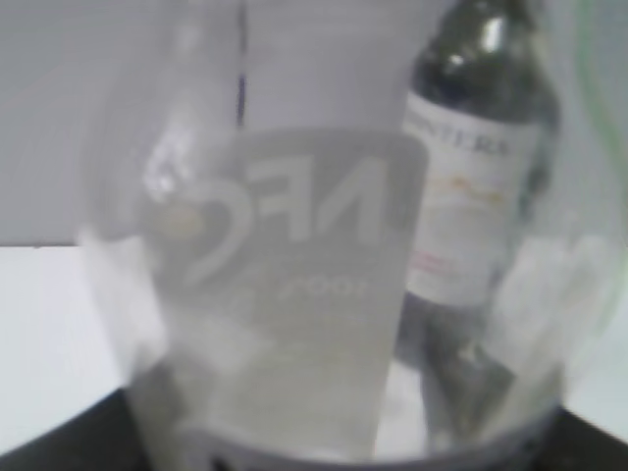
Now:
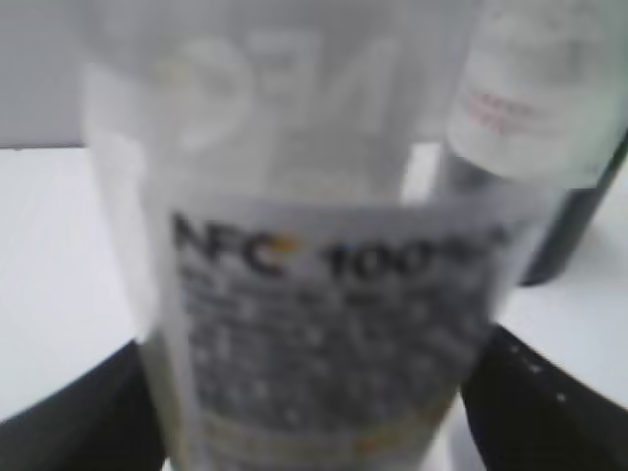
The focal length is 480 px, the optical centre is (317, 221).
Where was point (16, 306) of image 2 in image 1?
[44, 388]
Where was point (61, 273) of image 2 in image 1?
[81, 359]
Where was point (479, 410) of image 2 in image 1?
on the gripper
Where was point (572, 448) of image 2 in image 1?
on the gripper
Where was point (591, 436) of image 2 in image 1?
on the gripper
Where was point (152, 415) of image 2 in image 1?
on the gripper
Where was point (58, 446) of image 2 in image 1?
on the gripper
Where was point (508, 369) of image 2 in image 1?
on the gripper
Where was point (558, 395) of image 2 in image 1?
on the gripper
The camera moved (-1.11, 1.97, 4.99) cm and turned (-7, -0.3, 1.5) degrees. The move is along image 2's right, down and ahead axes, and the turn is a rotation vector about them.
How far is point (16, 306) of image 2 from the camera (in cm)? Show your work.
Match in image 1: (44, 388)
Lens distortion: small
With the camera's turn undone = (44, 388) rotated by (7, 0.3, -1.5) degrees = (60, 331)
Shift in x = 60 - 16 = 44 px
Pixels from centre = 60 - 317 = -257 px
Depth = (focal length * move right - pixels from centre * move ahead) / shift = (480 * (-1.11) - (-257) * 4.99) / 44 = (-532.8 - (-1282.43)) / 44 = 749.63 / 44 = 17.0 cm
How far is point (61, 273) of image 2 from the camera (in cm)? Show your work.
Match in image 1: (81, 359)
Lens distortion: small
With the camera's turn undone = (81, 359) rotated by (7, 0.3, -1.5) degrees = (93, 303)
Shift in x = 93 - 61 = 32 px
Pixels from centre = 93 - 317 = -224 px
Depth = (focal length * move right - pixels from centre * move ahead) / shift = (480 * (-1.11) - (-224) * 4.99) / 32 = (-532.8 - (-1117.76)) / 32 = 584.96 / 32 = 18.3 cm
